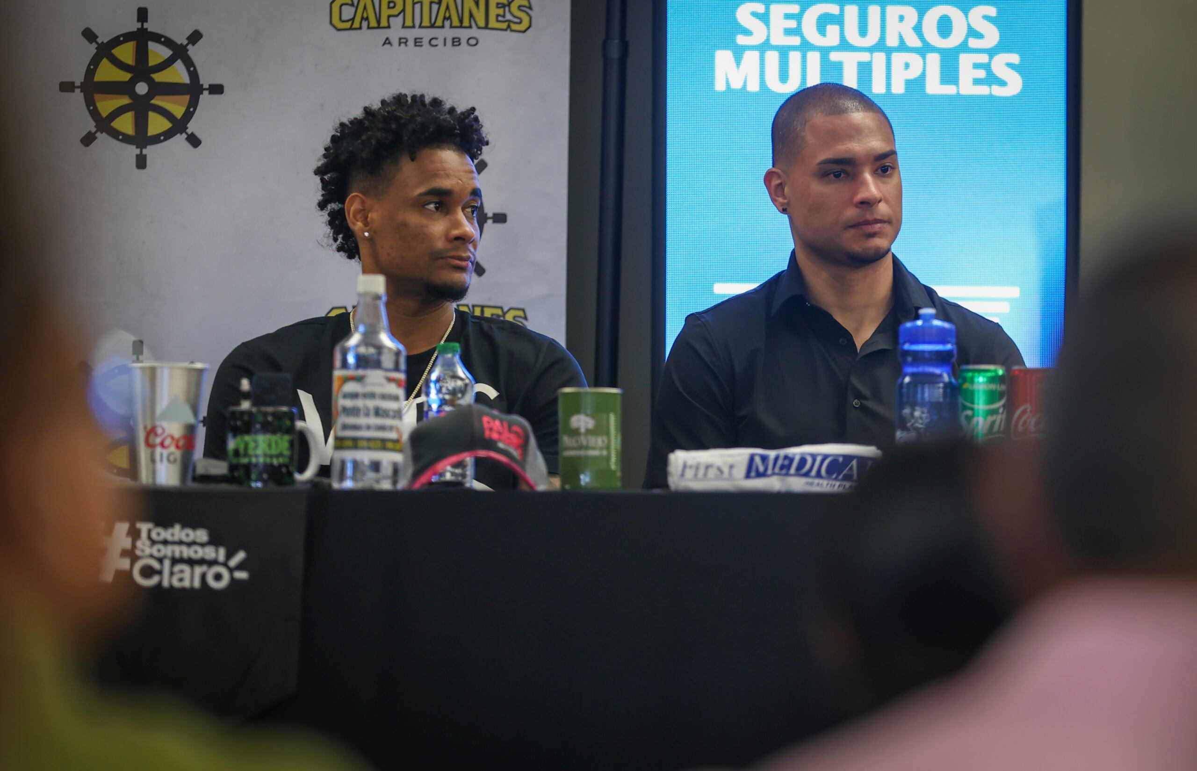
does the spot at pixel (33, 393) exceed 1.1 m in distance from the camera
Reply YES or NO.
YES.

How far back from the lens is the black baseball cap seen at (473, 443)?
Maybe 2.37 m.

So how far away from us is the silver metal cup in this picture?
2.43 m, roughly.

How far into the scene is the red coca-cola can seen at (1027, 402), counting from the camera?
I'd estimate 2.40 m.

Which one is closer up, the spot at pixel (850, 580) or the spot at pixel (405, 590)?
I'd say the spot at pixel (850, 580).

